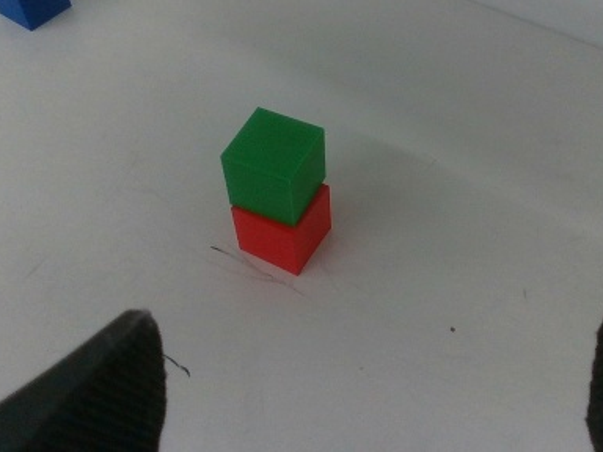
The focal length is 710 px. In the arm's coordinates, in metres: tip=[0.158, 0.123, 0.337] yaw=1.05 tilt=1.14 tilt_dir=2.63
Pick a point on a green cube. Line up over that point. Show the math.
Green cube: at (275, 153)
Going straight down, the gripper lands: below the picture
Error right in the picture ≈ -0.053 m
Error up in the picture ≈ 0.263 m
Picture right, in the arm's axes = (cos(yaw), sin(yaw)) = (cos(1.05), sin(1.05)) = (0.498, 0.867)
Picture up, in the arm's axes = (-sin(yaw), cos(yaw)) = (-0.867, 0.498)
Move = error right · picture right + error up · picture up = -0.053 · (0.498, 0.867) + 0.263 · (-0.867, 0.498) = (-0.254, 0.085) m
New position = tip + move = (0.158, 0.123) + (-0.254, 0.085) = (-0.096, 0.208) m
Length of the move = √((-0.254)² + 0.085²) = 0.268 m
Lined up before the move (within 0.02 m)? 0.268 ≥ 0.02, so no
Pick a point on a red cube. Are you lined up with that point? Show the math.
Red cube: at (278, 242)
Going straight down, the gripper lands: below the picture
Error right in the picture ≈ -0.056 m
Error up in the picture ≈ 0.251 m
Picture right, in the arm's axes = (cos(yaw), sin(yaw)) = (cos(1.05), sin(1.05)) = (0.498, 0.867)
Picture up, in the arm's axes = (-sin(yaw), cos(yaw)) = (-0.867, 0.498)
Move = error right · picture right + error up · picture up = -0.056 · (0.498, 0.867) + 0.251 · (-0.867, 0.498) = (-0.246, 0.076) m
New position = tip + move = (0.158, 0.123) + (-0.246, 0.076) = (-0.088, 0.199) m
Length of the move = √((-0.246)² + 0.076²) = 0.257 m
Lined up (within 0.02 m)? 0.257 ≥ 0.02, so no
